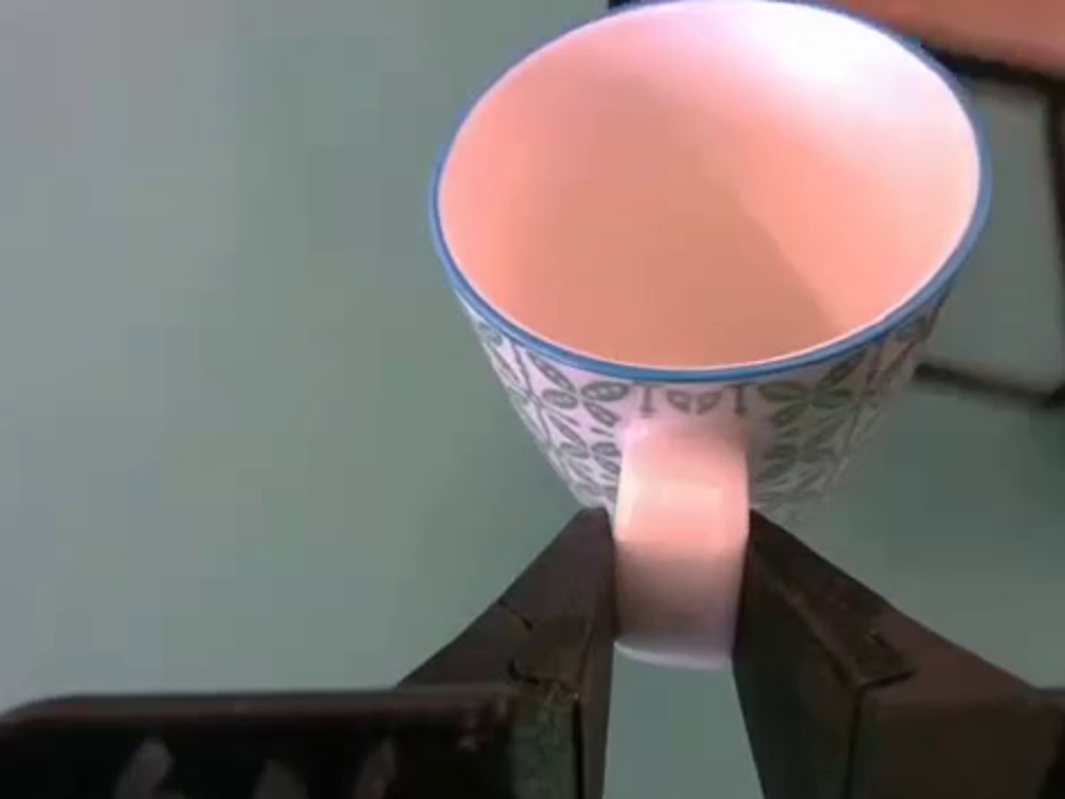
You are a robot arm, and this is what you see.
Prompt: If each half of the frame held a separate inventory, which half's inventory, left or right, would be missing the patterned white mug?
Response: left

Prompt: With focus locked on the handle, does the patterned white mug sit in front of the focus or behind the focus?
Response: behind the focus

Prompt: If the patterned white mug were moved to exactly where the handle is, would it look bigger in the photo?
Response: yes

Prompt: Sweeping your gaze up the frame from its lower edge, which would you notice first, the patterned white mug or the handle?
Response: the handle

